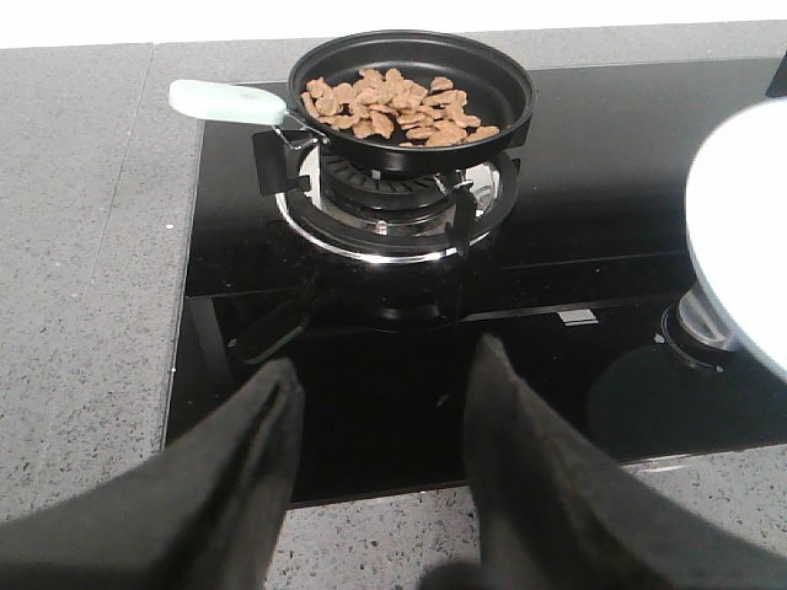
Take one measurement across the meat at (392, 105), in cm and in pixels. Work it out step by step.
True size ~ 12.2 cm
Endpoints: (306, 91), (481, 121)
Apparent size = sqrt((481 - 306)**2 + (121 - 91)**2) = 178 px
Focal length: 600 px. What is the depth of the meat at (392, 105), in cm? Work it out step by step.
Depth = focal length * true size / apparent size = 600 * 12.2 / 178 = 41.1 cm
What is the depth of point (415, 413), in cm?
32.6
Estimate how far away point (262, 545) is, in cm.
9.5
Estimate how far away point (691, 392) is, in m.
0.340
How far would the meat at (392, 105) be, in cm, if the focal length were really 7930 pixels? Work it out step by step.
Depth = focal length * true size / apparent size = 7930 * 12.2 / 178 = 543.5 cm
